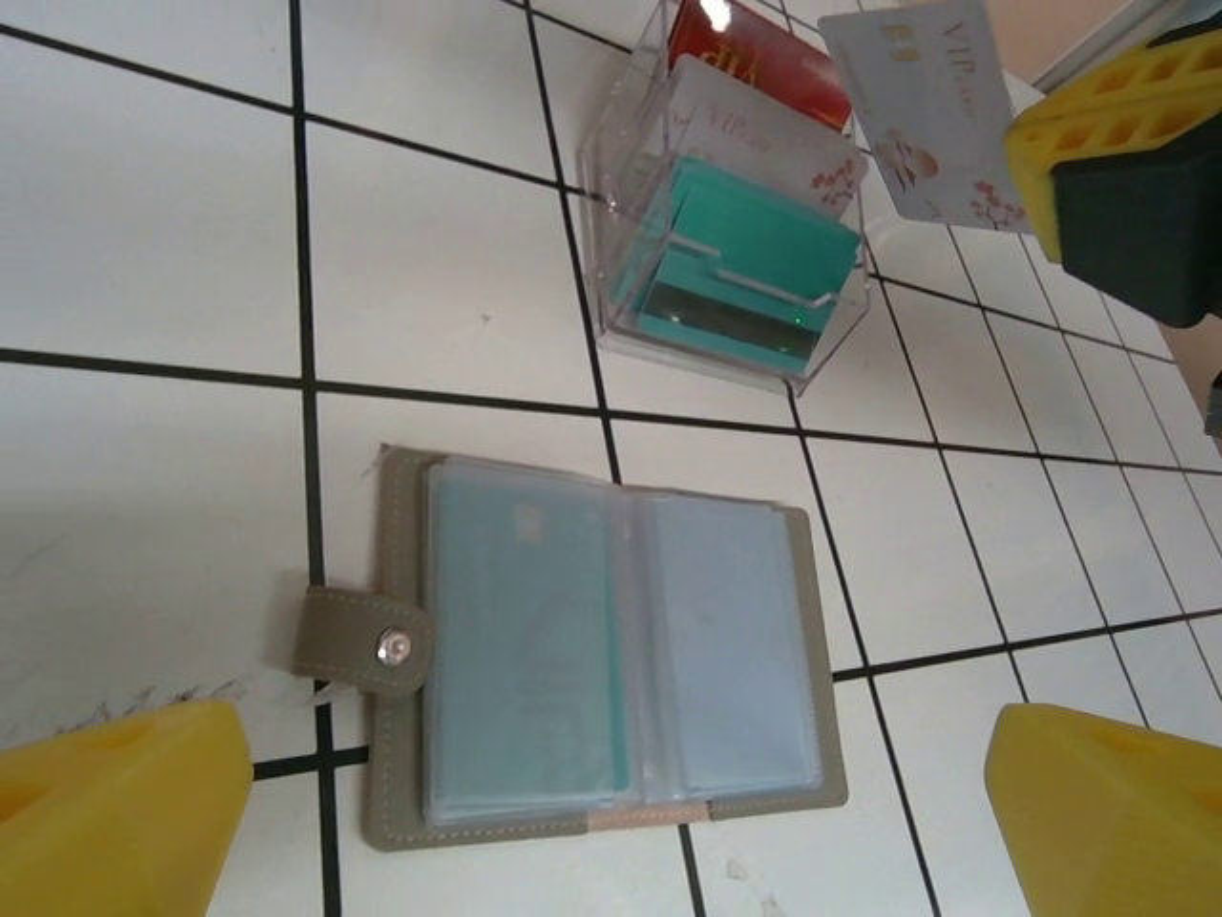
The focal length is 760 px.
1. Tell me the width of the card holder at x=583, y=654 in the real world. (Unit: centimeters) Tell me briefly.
The width of the card holder at x=583, y=654 is 10.2 centimeters.
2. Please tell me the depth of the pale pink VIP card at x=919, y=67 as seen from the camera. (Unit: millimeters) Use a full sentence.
The range from the camera to the pale pink VIP card at x=919, y=67 is 215 millimeters.
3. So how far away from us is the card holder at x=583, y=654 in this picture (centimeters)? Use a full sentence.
Looking through the camera, the card holder at x=583, y=654 is about 21.3 centimeters away.
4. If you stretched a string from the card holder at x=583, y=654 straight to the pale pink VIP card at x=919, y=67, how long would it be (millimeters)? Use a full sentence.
The real-world distance between the card holder at x=583, y=654 and the pale pink VIP card at x=919, y=67 is approximately 193 millimeters.
